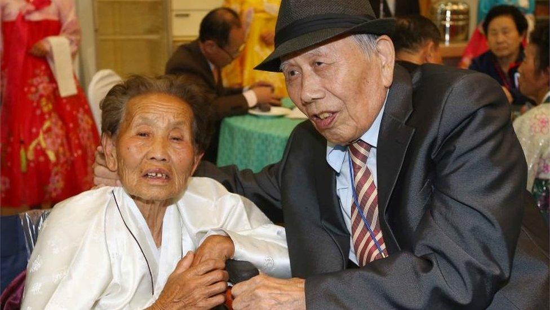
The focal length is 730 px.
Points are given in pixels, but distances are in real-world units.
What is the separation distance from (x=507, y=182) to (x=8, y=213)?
13.7 feet

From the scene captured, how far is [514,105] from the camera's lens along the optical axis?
14.9ft

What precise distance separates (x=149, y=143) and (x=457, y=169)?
2.56 ft

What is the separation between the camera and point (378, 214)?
71.6 inches

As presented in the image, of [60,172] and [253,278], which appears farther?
[60,172]

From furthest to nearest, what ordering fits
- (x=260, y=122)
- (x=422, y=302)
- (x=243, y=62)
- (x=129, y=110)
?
(x=243, y=62)
(x=260, y=122)
(x=129, y=110)
(x=422, y=302)

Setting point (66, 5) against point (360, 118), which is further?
point (66, 5)

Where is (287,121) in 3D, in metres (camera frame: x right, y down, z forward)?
(0.07, -0.19, 4.04)

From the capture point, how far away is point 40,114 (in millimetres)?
4539

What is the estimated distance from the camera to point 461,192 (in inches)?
62.9

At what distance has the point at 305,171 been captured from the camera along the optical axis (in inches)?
81.7

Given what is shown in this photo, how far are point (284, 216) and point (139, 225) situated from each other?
42cm

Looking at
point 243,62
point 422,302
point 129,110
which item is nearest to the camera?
point 422,302

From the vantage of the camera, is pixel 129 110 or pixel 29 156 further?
pixel 29 156

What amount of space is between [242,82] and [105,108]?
3335mm

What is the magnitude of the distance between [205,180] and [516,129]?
64.2 inches

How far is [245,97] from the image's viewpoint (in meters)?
4.27

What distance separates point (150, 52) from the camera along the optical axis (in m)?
6.92

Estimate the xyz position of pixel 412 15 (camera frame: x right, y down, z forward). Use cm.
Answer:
(69, -70, 368)

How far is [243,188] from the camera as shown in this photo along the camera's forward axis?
227 cm

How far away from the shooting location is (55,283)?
1.71m

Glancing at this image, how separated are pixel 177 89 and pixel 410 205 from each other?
0.71 m

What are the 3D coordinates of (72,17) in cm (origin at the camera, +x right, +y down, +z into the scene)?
(-131, -89, 471)
